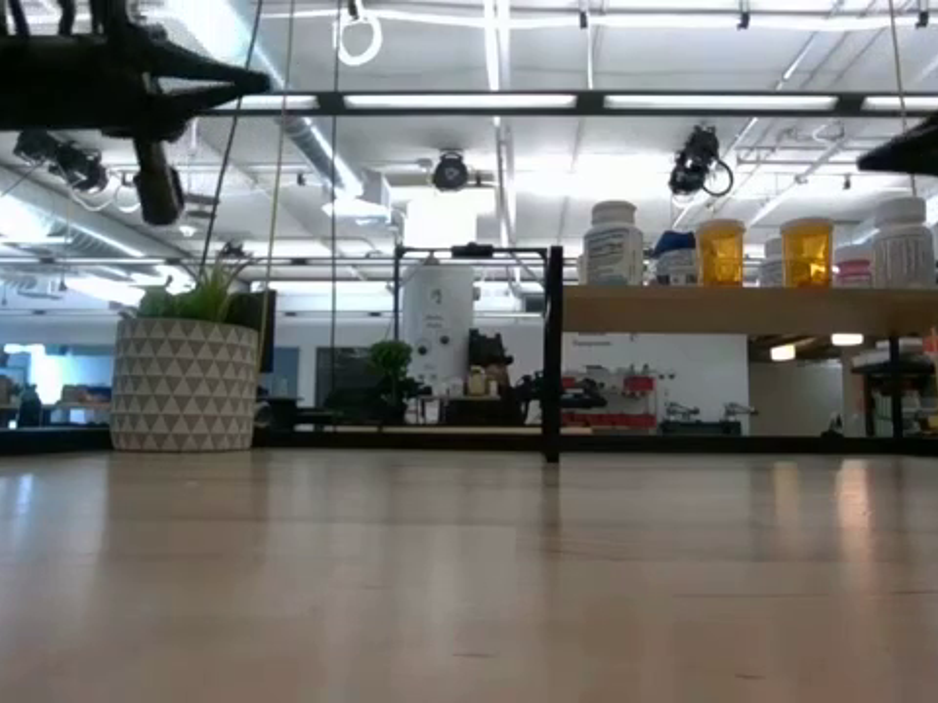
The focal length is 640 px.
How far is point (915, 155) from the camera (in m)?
0.446
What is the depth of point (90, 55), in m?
0.390
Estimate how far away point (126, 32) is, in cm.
40.5
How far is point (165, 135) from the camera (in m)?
0.420
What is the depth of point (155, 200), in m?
0.435
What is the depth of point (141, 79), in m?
0.423
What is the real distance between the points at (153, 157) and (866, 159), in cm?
50.3
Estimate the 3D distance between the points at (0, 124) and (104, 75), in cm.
7.4
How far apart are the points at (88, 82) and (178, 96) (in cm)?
5.0
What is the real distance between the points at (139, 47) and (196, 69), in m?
0.034
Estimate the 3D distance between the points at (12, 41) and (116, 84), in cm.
5.5
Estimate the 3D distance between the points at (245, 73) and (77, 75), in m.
0.097
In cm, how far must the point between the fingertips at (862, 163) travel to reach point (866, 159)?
0.8
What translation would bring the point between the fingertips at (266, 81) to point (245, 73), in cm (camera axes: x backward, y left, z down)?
1.5, 0.9, 0.1
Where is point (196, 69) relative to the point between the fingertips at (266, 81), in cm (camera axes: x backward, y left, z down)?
3.3, 3.3, 0.7
